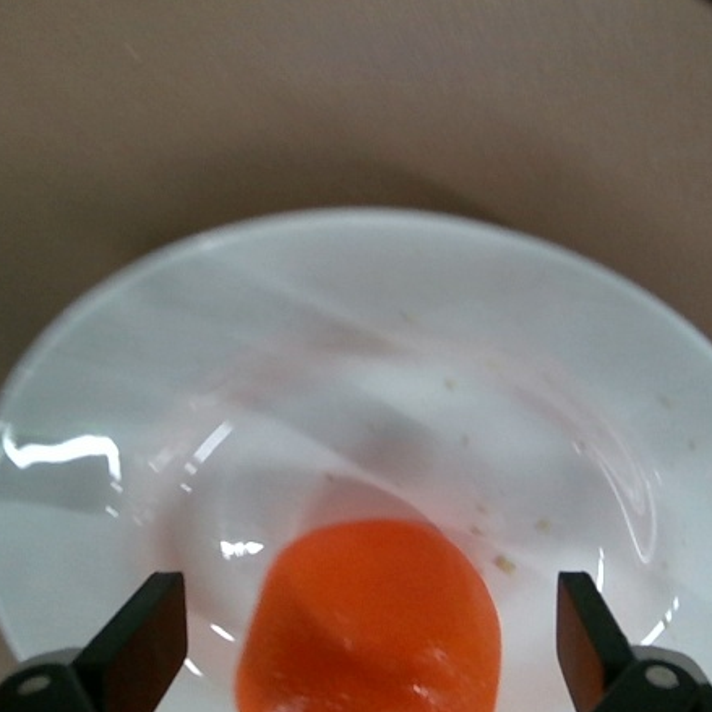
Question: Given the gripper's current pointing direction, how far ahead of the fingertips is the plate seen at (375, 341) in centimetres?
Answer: 0.7 centimeters

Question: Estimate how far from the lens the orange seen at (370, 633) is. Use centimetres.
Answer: 15.9 centimeters

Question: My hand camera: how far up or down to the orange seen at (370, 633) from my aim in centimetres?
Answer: down 1.0 centimeters

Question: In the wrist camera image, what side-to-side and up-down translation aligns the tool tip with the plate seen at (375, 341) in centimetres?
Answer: right 0.1 centimeters; up 6.3 centimeters

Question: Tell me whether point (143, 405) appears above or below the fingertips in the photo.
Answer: above

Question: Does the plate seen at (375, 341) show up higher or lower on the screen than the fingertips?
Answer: higher

